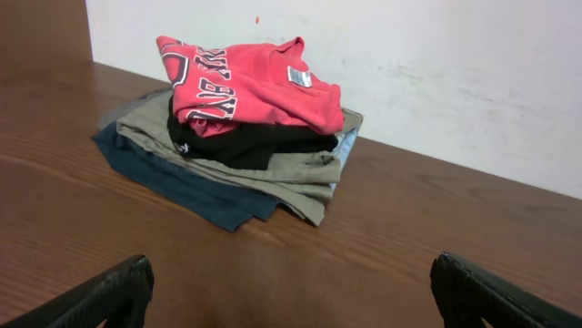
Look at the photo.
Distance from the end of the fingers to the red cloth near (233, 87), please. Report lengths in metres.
0.299

